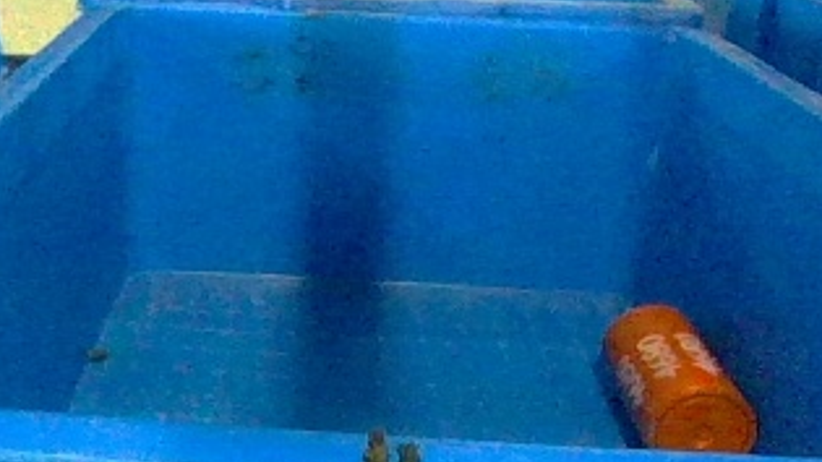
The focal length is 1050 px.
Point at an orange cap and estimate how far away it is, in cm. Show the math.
Location: (679, 377)
Edges: (633, 421), (718, 360)
Apparent size = √((718 − 633)² + (421 − 360)²) = 105 px
Real size ≈ 4.3 cm
Depth = focal length × real size / apparent size = 1050 × 4.3 / 105 = 43.0 cm
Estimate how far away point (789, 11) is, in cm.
69.0
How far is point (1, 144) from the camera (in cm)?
35.3
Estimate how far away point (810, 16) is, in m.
0.662
